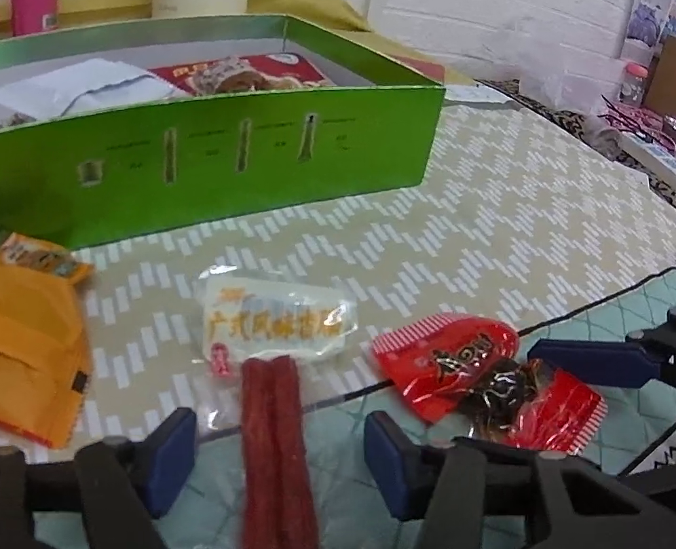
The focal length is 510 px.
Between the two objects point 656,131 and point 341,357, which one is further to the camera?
point 656,131

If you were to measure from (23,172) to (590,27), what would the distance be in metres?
1.322

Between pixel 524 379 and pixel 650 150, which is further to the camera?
pixel 650 150

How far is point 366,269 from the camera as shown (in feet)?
0.800

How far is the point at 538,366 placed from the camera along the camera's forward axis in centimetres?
19.7

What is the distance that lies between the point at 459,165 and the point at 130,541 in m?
0.347

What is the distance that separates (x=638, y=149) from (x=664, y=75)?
0.722 metres

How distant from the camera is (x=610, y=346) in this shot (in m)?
0.182

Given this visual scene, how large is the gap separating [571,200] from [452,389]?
24.1cm

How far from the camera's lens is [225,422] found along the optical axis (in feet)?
0.536

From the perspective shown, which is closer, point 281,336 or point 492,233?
point 281,336

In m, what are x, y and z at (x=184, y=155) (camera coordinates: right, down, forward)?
(-0.070, -0.055, 0.221)

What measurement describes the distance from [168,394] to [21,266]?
0.257ft

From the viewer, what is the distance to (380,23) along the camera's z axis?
826 millimetres

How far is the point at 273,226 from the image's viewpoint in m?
0.259

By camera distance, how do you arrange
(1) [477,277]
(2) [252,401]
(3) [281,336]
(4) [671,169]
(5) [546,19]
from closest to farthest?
1. (2) [252,401]
2. (3) [281,336]
3. (1) [477,277]
4. (4) [671,169]
5. (5) [546,19]

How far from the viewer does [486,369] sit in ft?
0.622

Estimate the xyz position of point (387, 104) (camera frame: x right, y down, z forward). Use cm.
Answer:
(2.8, -9.4, 26.7)

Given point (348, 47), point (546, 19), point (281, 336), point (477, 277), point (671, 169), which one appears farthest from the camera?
point (546, 19)

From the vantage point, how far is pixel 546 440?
0.169 m

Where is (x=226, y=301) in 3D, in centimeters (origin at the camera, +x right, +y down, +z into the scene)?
(-4.0, 1.0, 17.9)

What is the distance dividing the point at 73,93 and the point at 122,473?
214 mm

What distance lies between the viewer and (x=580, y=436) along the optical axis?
173 millimetres
